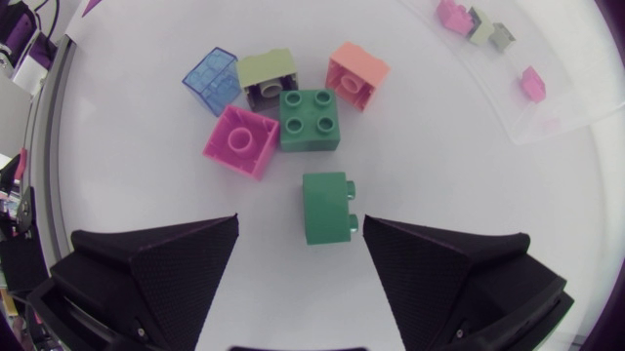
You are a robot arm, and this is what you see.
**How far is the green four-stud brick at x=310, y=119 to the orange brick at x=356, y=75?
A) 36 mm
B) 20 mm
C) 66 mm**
A)

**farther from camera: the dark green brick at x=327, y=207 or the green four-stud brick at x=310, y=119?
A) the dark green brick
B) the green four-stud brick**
B)

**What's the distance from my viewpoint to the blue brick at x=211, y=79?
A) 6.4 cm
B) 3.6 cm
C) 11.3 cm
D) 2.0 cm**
C)

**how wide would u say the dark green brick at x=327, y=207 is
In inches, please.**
0.8 in.

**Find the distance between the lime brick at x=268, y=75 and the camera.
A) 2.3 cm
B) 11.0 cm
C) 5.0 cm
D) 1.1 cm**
B)

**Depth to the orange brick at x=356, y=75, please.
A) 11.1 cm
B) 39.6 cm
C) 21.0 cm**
A)

